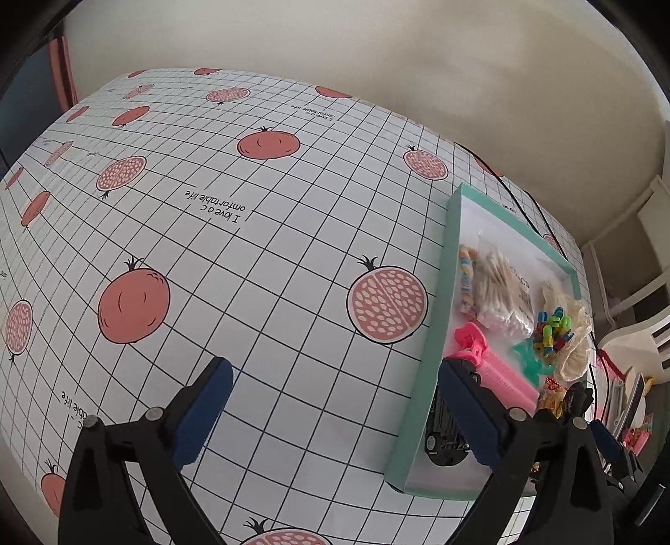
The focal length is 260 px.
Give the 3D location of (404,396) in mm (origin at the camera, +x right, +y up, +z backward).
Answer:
(49, -76, -165)

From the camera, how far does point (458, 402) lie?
0.086 m

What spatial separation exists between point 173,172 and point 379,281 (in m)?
0.232

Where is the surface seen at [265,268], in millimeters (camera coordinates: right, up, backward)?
(-51, 15, -185)

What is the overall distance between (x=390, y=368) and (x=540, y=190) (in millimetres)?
522

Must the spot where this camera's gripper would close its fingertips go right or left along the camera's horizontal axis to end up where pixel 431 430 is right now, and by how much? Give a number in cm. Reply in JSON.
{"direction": "right", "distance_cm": 6.1}

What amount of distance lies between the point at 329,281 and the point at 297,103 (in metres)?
0.297

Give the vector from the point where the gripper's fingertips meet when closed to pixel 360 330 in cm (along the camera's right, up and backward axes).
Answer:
(1.9, 0.5, -5.0)

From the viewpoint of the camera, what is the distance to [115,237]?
0.167m

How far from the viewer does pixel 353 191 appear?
9.40 inches

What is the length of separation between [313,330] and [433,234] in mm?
152

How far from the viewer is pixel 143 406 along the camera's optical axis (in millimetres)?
124

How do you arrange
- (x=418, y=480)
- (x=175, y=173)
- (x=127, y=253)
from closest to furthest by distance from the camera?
(x=418, y=480), (x=127, y=253), (x=175, y=173)

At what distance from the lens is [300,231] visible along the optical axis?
206 mm

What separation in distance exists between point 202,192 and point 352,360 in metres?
0.195

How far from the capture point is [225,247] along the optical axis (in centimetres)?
18.6

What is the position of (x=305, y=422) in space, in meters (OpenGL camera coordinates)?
(-0.018, -0.084, -0.146)

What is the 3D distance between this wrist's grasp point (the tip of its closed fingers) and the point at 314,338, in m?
0.043

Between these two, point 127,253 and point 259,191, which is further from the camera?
point 259,191

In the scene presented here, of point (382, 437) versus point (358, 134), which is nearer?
point (382, 437)

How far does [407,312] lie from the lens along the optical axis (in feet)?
0.637

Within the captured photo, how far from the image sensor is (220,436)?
0.130 metres

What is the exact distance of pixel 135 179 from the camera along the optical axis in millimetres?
196

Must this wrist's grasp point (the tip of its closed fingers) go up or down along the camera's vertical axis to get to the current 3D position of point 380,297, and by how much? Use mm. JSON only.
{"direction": "up", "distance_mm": 28}

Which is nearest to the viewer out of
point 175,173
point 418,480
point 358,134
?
point 418,480

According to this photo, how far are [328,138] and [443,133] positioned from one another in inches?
11.20

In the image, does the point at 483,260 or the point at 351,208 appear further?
the point at 351,208
